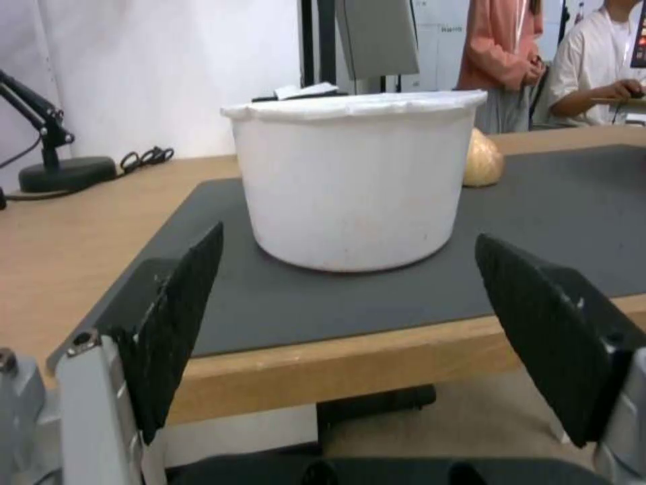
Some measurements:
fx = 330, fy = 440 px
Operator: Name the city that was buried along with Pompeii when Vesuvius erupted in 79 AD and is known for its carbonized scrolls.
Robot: It was Herculaneum.
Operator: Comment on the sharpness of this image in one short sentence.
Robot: The image is somewhat soft and lacks fine detail.
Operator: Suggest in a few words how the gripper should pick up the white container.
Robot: Grip its rim and keep it level.
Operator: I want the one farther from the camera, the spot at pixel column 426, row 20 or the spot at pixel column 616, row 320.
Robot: That would be the spot at pixel column 426, row 20.
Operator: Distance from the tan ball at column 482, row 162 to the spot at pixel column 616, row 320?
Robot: My estimate is 38.2 centimeters.
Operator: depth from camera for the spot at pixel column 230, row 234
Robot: It's roughly 34.5 centimeters from the lens.
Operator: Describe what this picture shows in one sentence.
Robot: A white tub sits on a dark mat on a wooden table between two black gripper fingers, with a rounded tan object behind it and people in the background.
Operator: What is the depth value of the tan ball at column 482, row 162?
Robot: About 42.3 centimeters.
